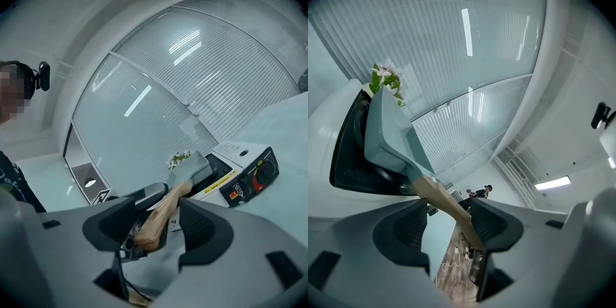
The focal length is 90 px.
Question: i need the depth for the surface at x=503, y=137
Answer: 2.204 m

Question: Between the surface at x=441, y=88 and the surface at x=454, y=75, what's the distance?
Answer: 0.102 m

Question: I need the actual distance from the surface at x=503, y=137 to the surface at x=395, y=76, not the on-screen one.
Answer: 2.377 m

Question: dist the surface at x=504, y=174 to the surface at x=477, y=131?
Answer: 3.380 m

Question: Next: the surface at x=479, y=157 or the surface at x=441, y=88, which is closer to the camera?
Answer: the surface at x=441, y=88

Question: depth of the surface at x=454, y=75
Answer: 0.414 m

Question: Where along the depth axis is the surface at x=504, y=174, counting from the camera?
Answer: 3.812 m

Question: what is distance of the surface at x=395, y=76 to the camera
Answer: 0.197 m

